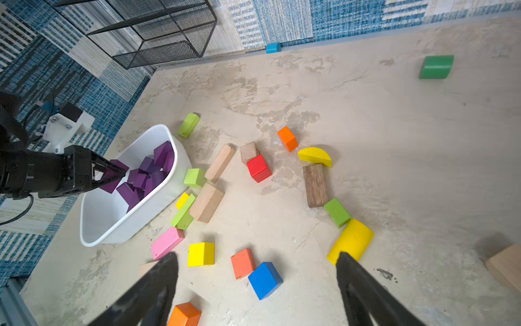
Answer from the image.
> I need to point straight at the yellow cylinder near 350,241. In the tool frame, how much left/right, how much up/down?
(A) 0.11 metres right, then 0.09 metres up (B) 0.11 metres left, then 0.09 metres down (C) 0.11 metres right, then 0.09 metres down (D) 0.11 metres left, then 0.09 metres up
(C)
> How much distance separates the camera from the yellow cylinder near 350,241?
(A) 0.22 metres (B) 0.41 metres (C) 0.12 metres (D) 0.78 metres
(A)
